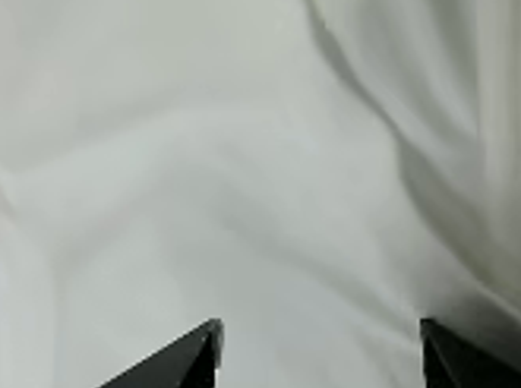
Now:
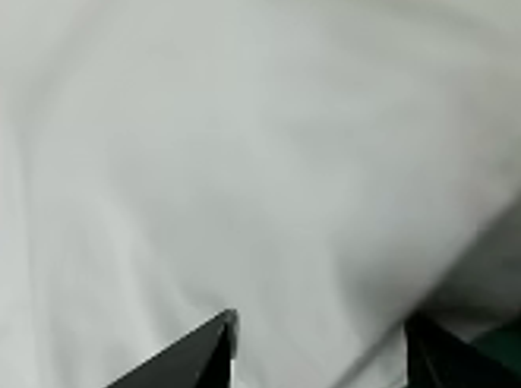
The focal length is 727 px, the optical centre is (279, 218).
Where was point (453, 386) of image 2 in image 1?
on the gripper
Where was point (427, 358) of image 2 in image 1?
on the gripper
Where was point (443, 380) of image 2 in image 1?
on the gripper
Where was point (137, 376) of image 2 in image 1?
on the gripper
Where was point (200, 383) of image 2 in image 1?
on the gripper
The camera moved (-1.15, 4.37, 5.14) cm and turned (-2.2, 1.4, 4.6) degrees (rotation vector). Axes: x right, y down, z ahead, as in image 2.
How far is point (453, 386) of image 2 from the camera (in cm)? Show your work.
Same point in image 1: it moves with the camera, so can't triangulate
Estimated depth ≈ 12.6 cm
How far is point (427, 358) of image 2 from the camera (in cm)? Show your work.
Same point in image 1: it moves with the camera, so can't triangulate
Estimated depth ≈ 13.9 cm
